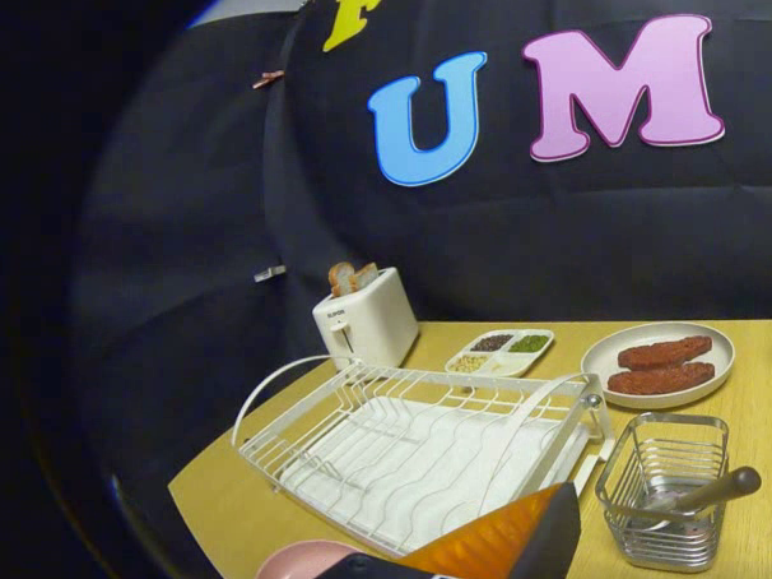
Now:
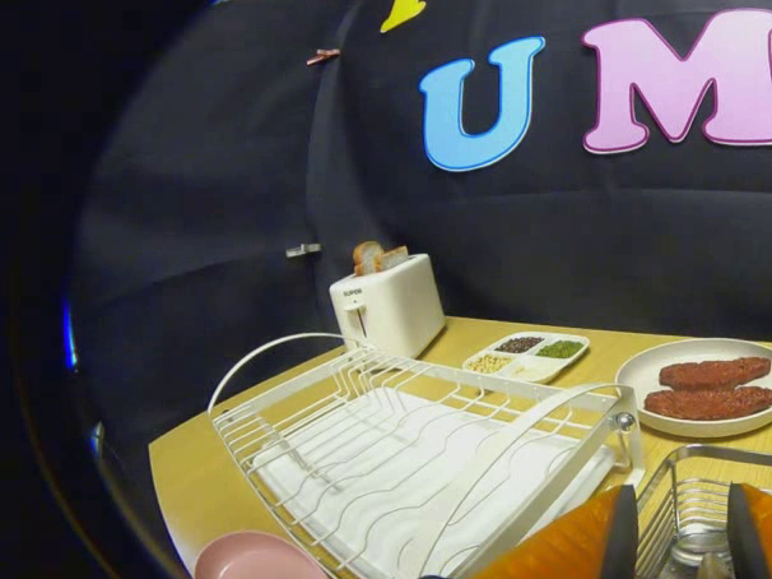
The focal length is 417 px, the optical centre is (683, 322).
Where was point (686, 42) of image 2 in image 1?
[620, 51]
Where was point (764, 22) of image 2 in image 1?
[694, 27]
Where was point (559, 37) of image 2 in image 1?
[500, 51]
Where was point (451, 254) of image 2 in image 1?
[414, 264]
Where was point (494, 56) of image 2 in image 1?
[439, 73]
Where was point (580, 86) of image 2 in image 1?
[523, 97]
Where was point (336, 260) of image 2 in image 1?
[304, 280]
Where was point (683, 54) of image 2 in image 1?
[618, 62]
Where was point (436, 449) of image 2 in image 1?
[444, 442]
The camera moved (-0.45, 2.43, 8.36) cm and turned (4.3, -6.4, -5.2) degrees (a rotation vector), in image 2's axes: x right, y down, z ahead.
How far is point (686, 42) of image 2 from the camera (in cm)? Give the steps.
Match in image 1: (620, 51)
Lens distortion: too large to triangulate
Depth ≈ 53.8 cm
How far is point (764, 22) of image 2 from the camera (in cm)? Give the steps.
Match in image 1: (694, 27)
Lens distortion: too large to triangulate
Depth ≈ 50.2 cm
